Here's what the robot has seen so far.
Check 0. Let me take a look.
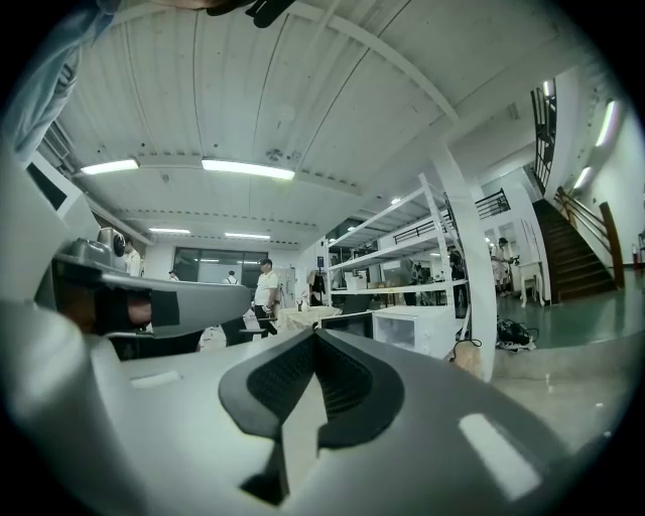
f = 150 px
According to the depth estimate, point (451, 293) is 0.9 metres from the camera.
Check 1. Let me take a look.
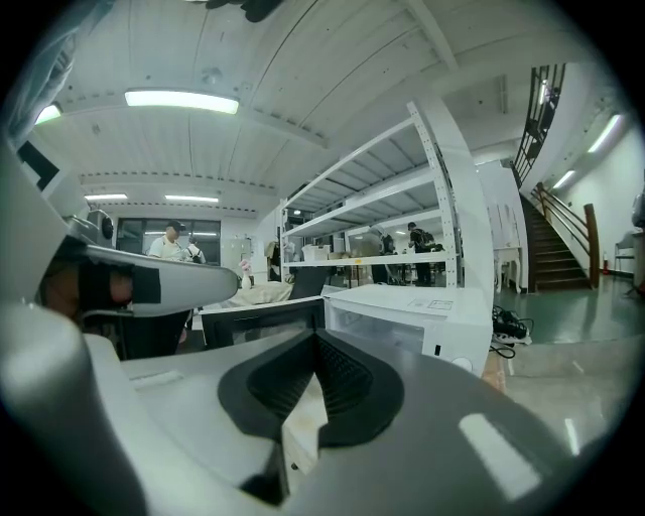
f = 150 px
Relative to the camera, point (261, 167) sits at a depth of 2.6 metres.
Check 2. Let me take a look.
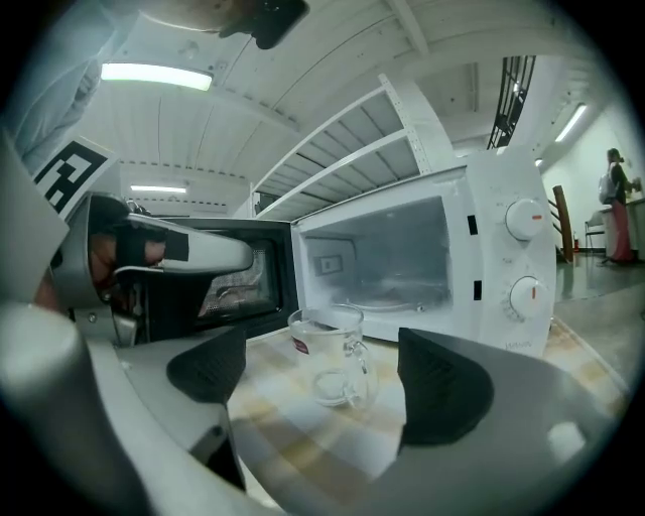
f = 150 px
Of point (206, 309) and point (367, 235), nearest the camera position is point (206, 309).
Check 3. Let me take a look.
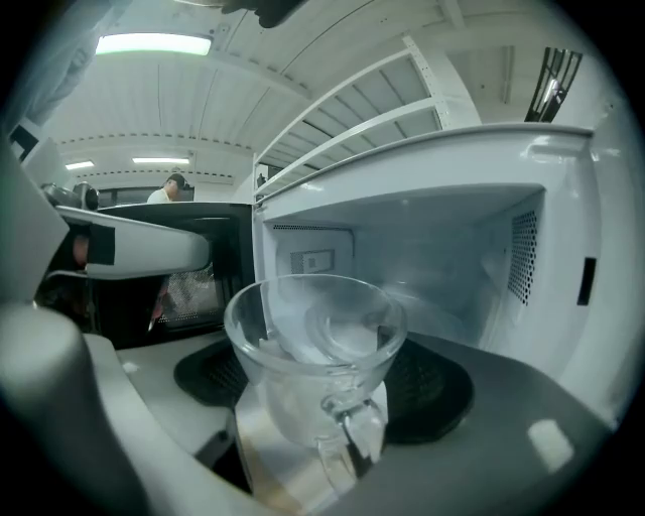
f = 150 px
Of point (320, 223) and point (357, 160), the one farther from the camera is point (320, 223).
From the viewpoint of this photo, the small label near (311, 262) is 0.3 metres away.
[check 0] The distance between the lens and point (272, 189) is 2.6 metres.
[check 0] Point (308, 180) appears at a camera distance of 2.2 metres.
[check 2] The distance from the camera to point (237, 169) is 2.7 metres.
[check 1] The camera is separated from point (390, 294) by 0.4 metres.
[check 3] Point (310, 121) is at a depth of 1.0 metres.
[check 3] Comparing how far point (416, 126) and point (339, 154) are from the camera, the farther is point (339, 154).
